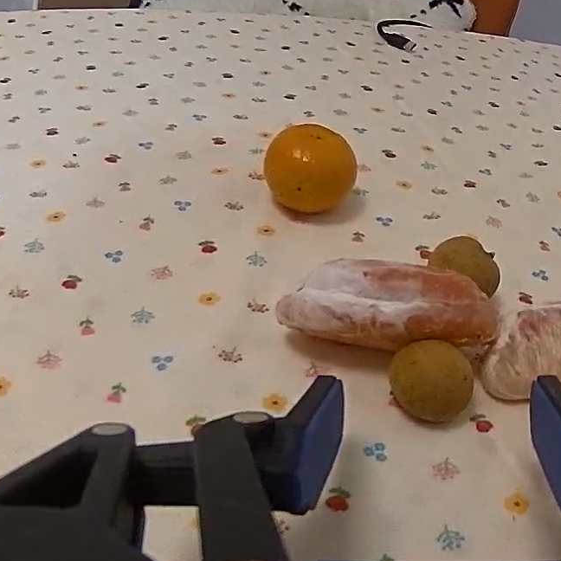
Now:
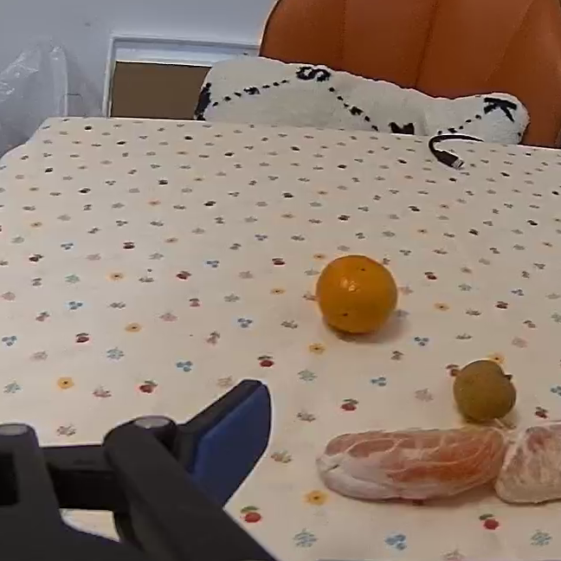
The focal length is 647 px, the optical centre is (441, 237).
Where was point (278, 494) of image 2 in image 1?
[231, 398]
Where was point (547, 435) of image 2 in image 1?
[541, 319]
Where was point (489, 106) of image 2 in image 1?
[435, 1]
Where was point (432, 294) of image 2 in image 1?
[392, 172]
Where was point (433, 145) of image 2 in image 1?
[382, 28]
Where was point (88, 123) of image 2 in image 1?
[12, 16]
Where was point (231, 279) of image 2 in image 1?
[167, 160]
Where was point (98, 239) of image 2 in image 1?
[18, 127]
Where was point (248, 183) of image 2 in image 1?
[184, 64]
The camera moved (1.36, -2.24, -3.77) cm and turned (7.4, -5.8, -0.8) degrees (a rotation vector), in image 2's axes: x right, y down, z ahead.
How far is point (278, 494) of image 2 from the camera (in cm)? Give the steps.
In image 1: (231, 398)
Lens distortion: too large to triangulate
Depth ≈ 21.9 cm
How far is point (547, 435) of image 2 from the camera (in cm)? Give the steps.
In image 1: (541, 319)
Lens distortion: too large to triangulate
Depth ≈ 25.1 cm
